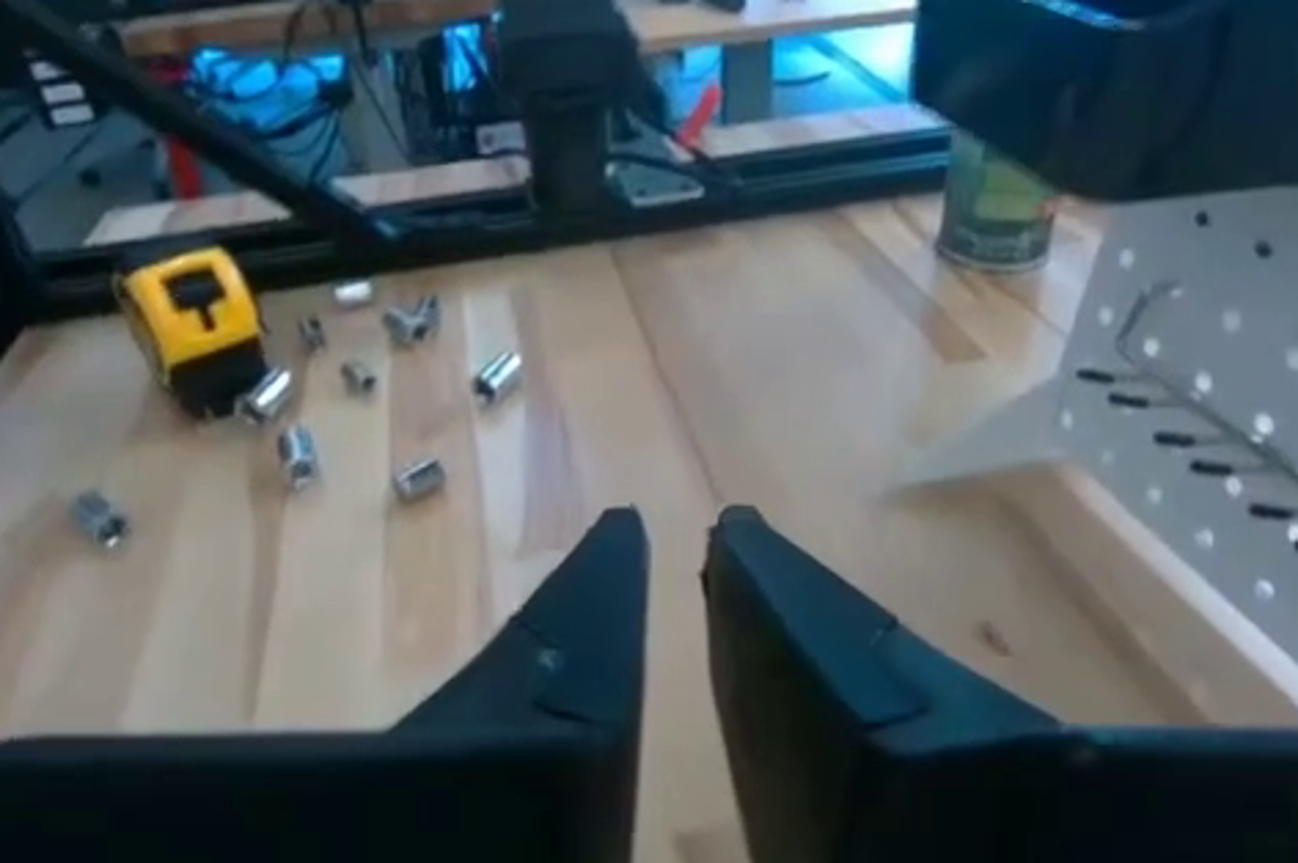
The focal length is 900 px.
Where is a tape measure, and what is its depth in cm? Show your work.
Location: (185, 298)
Endpoints: (160, 251), (235, 401)
Size in the image = √((235 − 160)² + (401 − 251)²) = 168 px
Actual size ≈ 8.2 cm
Distance = focal length × actual size ÷ size in the image = 900 × 8.2 ÷ 168 = 43.9 cm
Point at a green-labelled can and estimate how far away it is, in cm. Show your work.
Location: (999, 202)
Endpoints: (943, 197), (1052, 213)
Size in the image = √((1052 − 943)² + (213 − 197)²) = 110 px
Actual size ≈ 6.1 cm
Distance = focal length × actual size ÷ size in the image = 900 × 6.1 ÷ 110 = 49.9 cm
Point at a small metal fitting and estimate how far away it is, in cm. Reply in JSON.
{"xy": [100, 523], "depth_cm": 38.1}
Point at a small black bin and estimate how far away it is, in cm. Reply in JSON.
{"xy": [1183, 50], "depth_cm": 18.2}
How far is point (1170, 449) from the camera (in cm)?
32.5
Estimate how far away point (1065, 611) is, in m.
0.32
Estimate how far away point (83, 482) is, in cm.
42.3
